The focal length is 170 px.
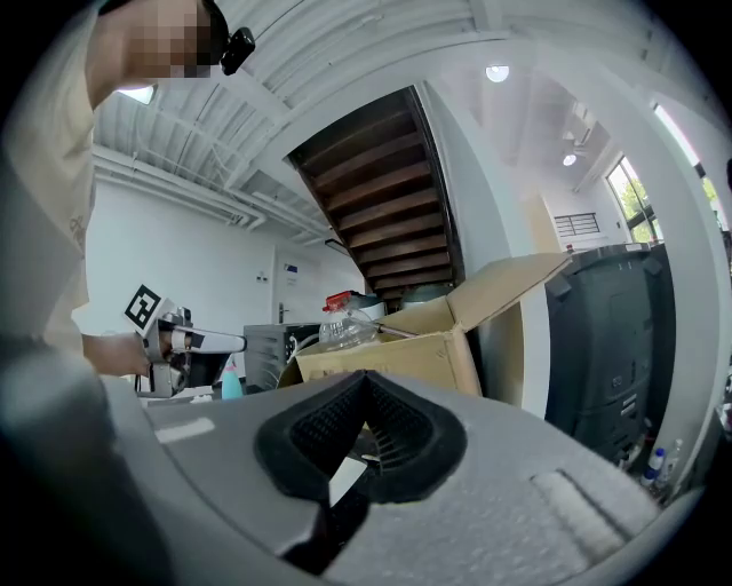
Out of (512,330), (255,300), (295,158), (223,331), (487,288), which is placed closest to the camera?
(487,288)

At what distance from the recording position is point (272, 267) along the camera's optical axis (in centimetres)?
251.1

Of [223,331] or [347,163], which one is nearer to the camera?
[347,163]

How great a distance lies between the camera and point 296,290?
2871 millimetres

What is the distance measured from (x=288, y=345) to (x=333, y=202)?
61.17 inches

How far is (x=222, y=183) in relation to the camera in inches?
56.73

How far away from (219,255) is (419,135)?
2596mm

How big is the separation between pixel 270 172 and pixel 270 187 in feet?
1.387

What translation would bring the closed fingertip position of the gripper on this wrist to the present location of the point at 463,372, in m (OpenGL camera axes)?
(0.201, -0.114, -0.194)

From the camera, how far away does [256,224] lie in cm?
211.1

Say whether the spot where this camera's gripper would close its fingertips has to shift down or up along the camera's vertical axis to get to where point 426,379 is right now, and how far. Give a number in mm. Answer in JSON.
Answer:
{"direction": "down", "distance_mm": 136}

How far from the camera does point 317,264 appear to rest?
3341mm

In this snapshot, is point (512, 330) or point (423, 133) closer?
point (512, 330)

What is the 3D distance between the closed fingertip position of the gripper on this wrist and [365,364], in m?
0.323

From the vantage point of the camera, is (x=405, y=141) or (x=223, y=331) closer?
(x=405, y=141)

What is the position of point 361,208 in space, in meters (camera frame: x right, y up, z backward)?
(-0.051, 0.887, -1.803)

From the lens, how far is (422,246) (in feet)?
6.260

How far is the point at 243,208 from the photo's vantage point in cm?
174.5

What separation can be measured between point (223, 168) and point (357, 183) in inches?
58.33

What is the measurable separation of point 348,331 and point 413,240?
1614mm

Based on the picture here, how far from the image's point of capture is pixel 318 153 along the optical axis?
1303 millimetres

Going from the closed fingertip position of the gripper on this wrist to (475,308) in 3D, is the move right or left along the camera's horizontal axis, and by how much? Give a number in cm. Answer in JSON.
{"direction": "right", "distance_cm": 22.9}

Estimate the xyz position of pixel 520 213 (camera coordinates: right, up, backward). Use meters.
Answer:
(0.526, 0.259, -0.445)

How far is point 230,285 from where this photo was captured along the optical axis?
6.378 ft

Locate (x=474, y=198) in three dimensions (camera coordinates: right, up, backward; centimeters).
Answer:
(58.8, 49.8, -79.5)

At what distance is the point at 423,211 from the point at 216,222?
2.611 meters

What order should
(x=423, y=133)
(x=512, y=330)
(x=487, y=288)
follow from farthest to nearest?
(x=423, y=133), (x=512, y=330), (x=487, y=288)
